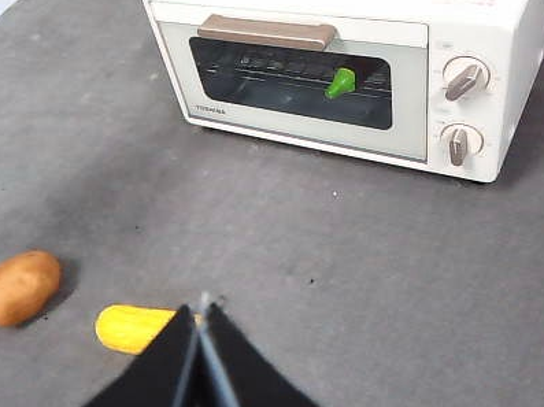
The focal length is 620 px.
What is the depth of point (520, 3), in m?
0.489
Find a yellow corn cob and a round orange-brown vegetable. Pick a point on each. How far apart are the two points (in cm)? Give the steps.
Yellow corn cob: pixel (128, 328), depth: about 57.1 cm
Round orange-brown vegetable: pixel (15, 287), depth: about 62.3 cm
Offset in the image plane: about 12.3 cm
Depth offset = 62.3 - 57.1 = 5.2 cm
Total distance = sqrt(offset in the image plane^2 + depth offset^2) = sqrt(12.3^2 + 5.2^2) = 13.4 cm
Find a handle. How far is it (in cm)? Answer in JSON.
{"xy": [267, 33], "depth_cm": 56.5}
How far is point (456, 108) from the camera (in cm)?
54.9
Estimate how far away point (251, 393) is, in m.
0.091
